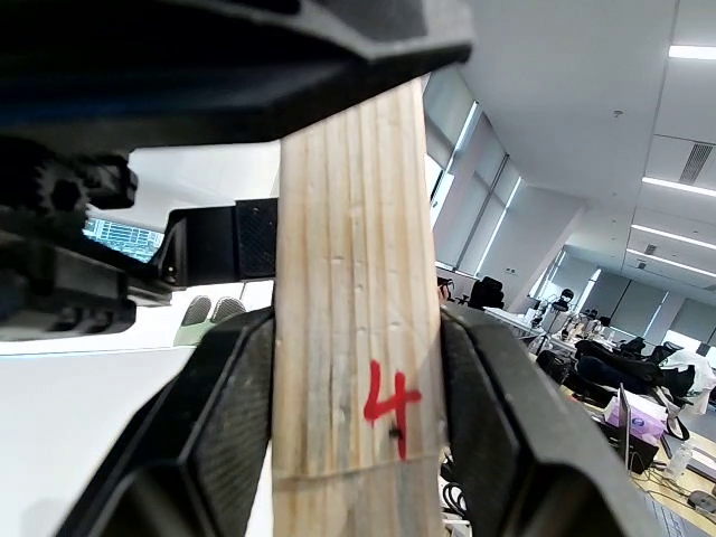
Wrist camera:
In this image, the depth of the spot at pixel <360, 408> is roughly 8.0 centimetres.
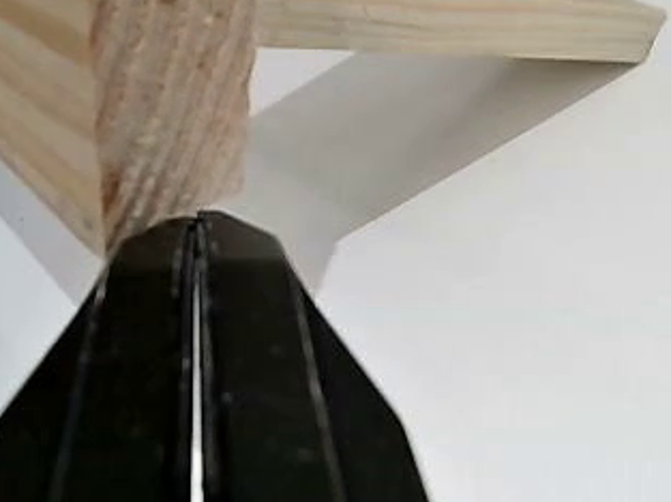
In this image, the depth of the spot at pixel <356, 155> is roughly 24.1 centimetres.
